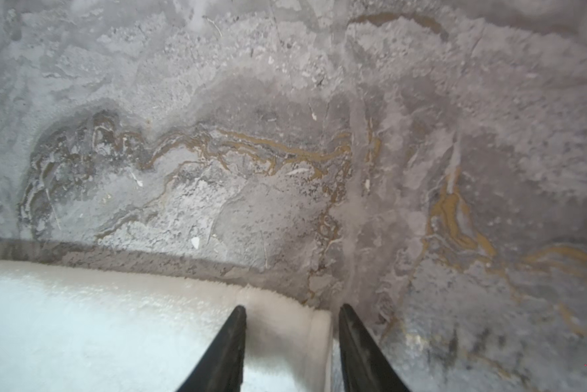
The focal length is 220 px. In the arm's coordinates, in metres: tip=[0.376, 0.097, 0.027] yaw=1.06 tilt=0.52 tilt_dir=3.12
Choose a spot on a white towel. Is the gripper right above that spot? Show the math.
White towel: pixel (91, 323)
Where the gripper would land: (293, 310)
Error right in the picture ≈ -0.117 m
Error up in the picture ≈ -0.020 m
Picture right, in the arm's axes = (cos(yaw), sin(yaw)) = (cos(1.06), sin(1.06)) = (0.489, 0.872)
Picture up, in the arm's axes = (-sin(yaw), cos(yaw)) = (-0.872, 0.489)
Move = error right × picture right + error up × picture up = -0.117 × (0.489, 0.872) + (-0.020) × (-0.872, 0.489) = (-0.040, -0.112) m
Goal = tip + move = (0.376, 0.097) + (-0.040, -0.112) = (0.336, -0.015) m
Length of the move = √((-0.040)² + (-0.112)²) = 0.119 m
Lined up (within 0.02 m)? 0.119 ≥ 0.02, so no
